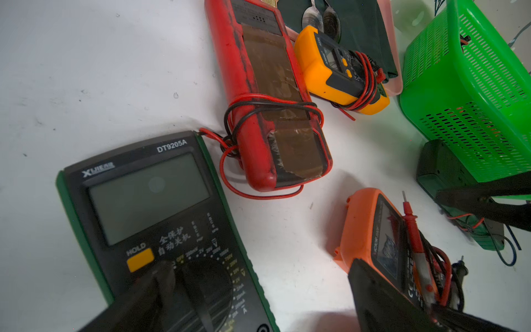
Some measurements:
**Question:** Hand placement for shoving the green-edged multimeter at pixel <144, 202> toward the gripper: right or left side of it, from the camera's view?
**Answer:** left

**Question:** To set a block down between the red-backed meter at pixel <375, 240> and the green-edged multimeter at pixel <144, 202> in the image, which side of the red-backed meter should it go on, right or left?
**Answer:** left

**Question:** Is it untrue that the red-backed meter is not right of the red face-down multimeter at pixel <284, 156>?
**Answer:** yes

